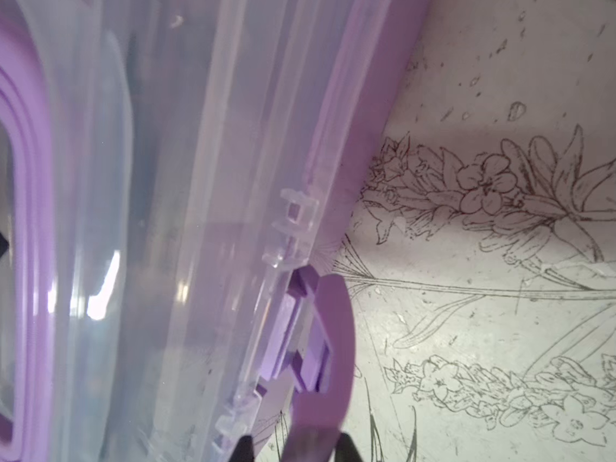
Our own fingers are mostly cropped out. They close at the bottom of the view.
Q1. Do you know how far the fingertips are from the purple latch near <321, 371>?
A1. approximately 2.1 cm

